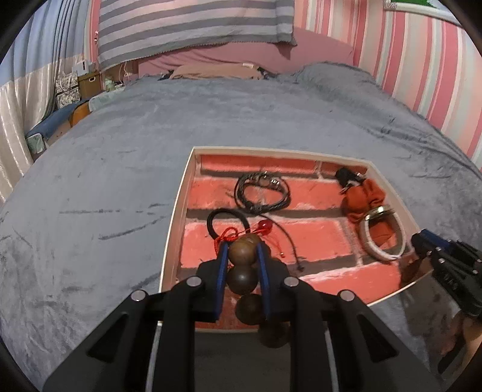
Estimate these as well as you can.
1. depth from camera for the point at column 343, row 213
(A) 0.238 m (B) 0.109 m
A
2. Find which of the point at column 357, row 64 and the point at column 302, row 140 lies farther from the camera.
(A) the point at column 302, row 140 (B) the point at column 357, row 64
B
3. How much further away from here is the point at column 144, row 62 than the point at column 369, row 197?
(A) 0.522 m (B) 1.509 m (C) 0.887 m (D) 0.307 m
C
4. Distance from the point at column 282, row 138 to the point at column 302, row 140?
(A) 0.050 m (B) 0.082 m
A
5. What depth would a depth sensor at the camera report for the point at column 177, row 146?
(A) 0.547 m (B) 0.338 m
B
